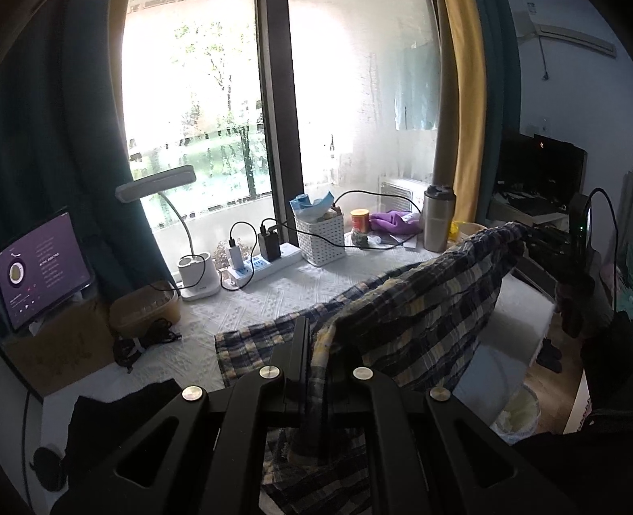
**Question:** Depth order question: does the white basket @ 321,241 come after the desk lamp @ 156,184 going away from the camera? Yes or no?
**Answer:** Yes

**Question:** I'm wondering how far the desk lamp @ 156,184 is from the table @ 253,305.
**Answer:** The distance is about 0.306 m.

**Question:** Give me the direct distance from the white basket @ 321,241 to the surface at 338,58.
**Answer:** ~0.521 m

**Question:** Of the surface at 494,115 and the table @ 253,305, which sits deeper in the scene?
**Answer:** Looks like the surface at 494,115.

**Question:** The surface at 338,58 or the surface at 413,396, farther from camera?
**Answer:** The surface at 338,58 is the farther one.

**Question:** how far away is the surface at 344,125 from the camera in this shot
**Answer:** About 0.636 m.

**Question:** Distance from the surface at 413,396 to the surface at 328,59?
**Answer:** Somewhere around 0.732 m.

